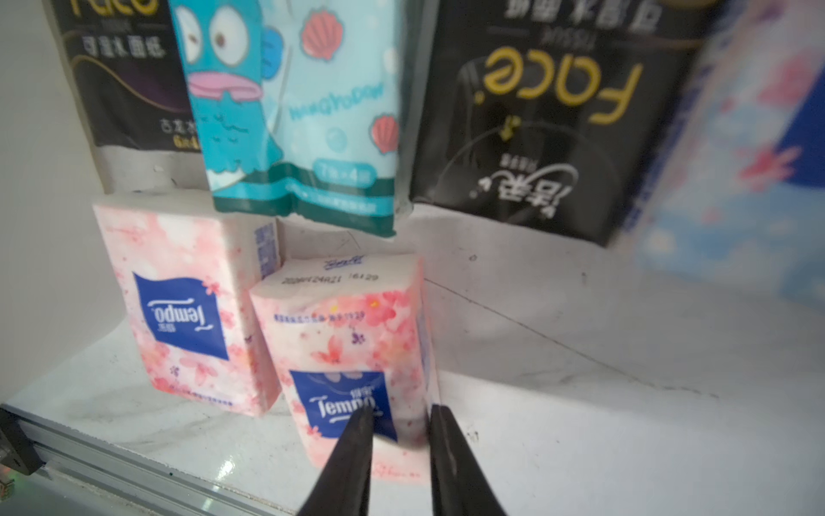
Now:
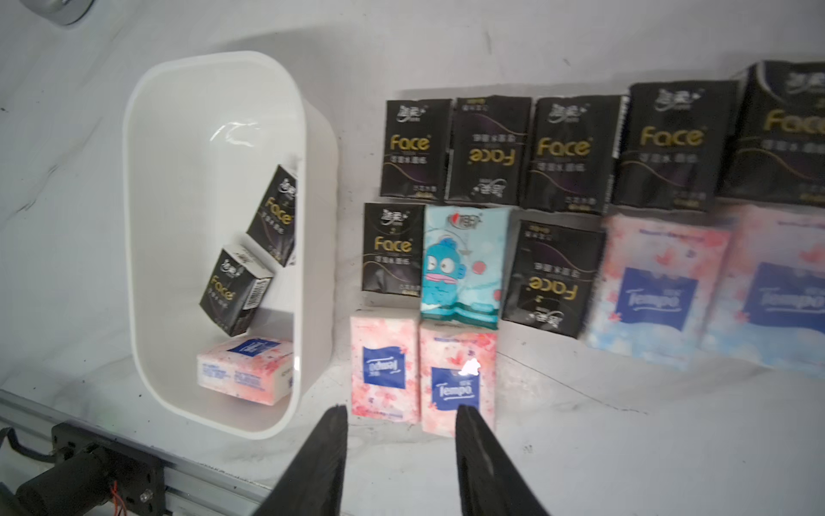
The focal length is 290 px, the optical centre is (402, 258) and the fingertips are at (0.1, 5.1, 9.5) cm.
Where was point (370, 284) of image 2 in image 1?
[106, 126]
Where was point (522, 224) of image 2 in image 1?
out of view
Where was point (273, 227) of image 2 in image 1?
out of view
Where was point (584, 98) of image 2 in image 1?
out of view
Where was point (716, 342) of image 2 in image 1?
out of view
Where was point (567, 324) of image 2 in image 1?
[585, 206]
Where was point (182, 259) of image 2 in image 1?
out of view
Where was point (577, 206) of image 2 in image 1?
out of view
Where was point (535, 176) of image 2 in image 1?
out of view
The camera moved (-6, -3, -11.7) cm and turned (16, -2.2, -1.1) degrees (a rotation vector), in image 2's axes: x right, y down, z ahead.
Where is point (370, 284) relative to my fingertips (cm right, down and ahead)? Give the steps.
Match in image 1: (106, 126)
Lens distortion: small
Without the rotation = (106, 126) rotated by (-16, 2.2, 1.1) degrees = (152, 213)
Shift in x = 152 - 370 = -218 px
Pixels from centre = 152 - 402 = -250 px
Depth = (focal length × move right - pixels from centre × move ahead) / shift = (290 × (-6) - (-250) × (-11.7)) / (-218) = (-1740 - 2925) / (-218) = -4665 / (-218) = 21.4 cm
Right of the camera = (x - centre x) × depth / focal length = (370 - 402) × 21.4 / 290 = -2.4 cm
Down from the camera = (y - centre y) × depth / focal length = (284 - 258) × 21.4 / 290 = 1.9 cm
Offset = (right, down, depth) - fingertips = (-2.4, 1.9, 21.4) - (0.1, 5.1, 9.5) = (-2.5, -3.2, 11.9) cm
Between the fingers? no
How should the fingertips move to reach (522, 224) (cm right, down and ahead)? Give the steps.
Match in image 1: out of view, so can't triangulate
Depth by eye ≈ 18.1 cm
Right of the camera = (x - centre x) × depth / focal length = (522 - 402) × 18.1 / 290 = 7.5 cm
Down from the camera = (y - centre y) × depth / focal length = (224 - 258) × 18.1 / 290 = -2.1 cm
Offset = (right, down, depth) - fingertips = (7.5, -2.1, 18.1) - (0.1, 5.1, 9.5) = (7.4, -7.2, 8.6) cm
Between the fingers? no
